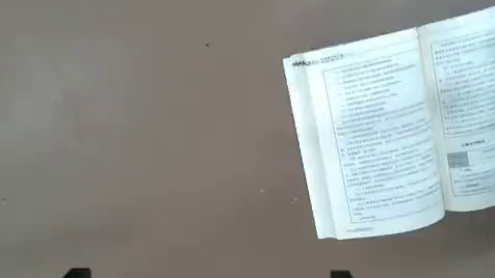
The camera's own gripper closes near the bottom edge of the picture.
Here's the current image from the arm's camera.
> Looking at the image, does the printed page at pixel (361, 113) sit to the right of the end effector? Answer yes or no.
yes
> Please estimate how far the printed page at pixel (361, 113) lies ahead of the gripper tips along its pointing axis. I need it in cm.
32.2 centimetres
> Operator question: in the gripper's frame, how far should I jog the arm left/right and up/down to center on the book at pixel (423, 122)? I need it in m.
0.227 metres right; 0.035 metres up
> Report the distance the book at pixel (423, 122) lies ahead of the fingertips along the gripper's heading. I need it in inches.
13.0 inches
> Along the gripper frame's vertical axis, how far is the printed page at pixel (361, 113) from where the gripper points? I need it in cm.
4.7 centimetres up
